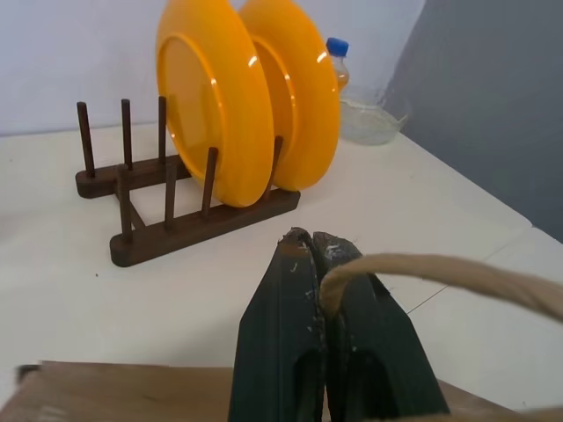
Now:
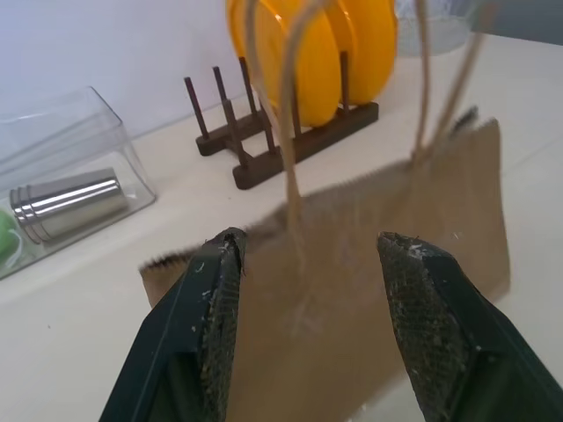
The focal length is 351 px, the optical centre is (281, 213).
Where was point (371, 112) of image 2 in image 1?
[291, 201]
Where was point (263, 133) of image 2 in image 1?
[164, 187]
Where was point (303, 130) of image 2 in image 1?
[212, 204]
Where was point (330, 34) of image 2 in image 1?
[272, 127]
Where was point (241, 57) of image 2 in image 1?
[162, 96]
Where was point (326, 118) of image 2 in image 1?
[244, 204]
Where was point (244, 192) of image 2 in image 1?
[120, 269]
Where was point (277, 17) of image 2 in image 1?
[213, 81]
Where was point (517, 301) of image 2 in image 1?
out of view
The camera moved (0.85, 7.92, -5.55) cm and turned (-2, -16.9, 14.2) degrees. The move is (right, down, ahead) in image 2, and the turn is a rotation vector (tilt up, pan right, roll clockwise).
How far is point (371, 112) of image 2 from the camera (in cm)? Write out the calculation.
Match in image 1: (291, 201)
Lens distortion: small
With the camera's turn undone = (291, 201) rotated by (2, 16.9, -14.2) degrees = (393, 172)
Disparity in y = 172 - 112 = 60 px
Pixels from centre = 172 - 213 = -41 px
Depth = (focal length * move down - pixels from centre * move ahead) / disparity = (351 * 7.92 - (-41) * (-5.55)) / 60 = (2779.92 - 227.55) / 60 = 2552.37 / 60 = 42.5 cm
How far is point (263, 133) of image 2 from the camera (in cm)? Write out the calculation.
Match in image 1: (164, 187)
Lens distortion: small
With the camera's turn undone = (164, 187) rotated by (2, 16.9, -14.2) degrees = (266, 192)
Disparity in y = 192 - 133 = 59 px
Pixels from centre = 192 - 213 = -21 px
Depth = (focal length * move down - pixels from centre * move ahead) / disparity = (351 * 7.92 - (-21) * (-5.55)) / 59 = (2779.92 - 116.55) / 59 = 2663.37 / 59 = 45.1 cm
